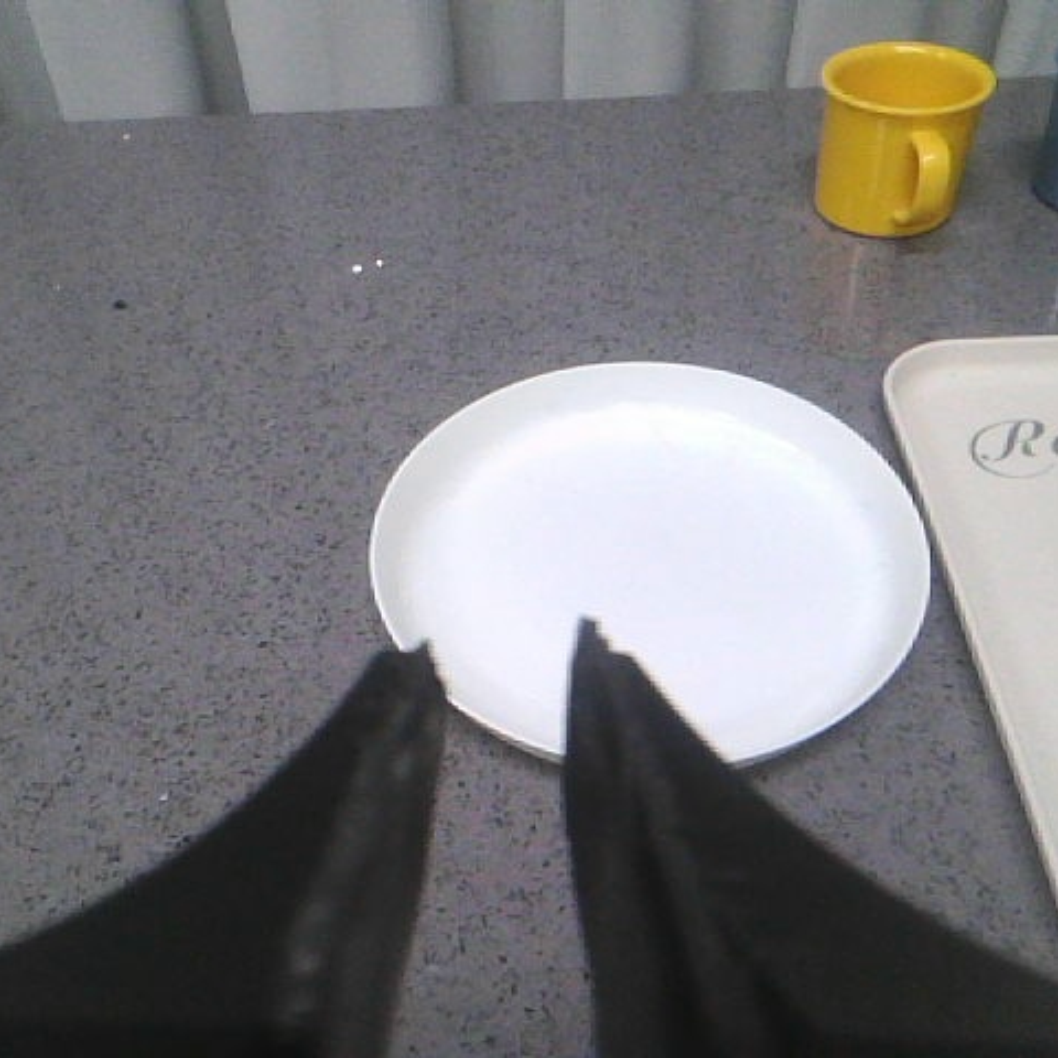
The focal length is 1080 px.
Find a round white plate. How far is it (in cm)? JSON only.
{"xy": [691, 508], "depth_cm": 40.0}
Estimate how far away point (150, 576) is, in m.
0.39
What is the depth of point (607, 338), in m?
0.48
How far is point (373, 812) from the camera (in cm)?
8.4
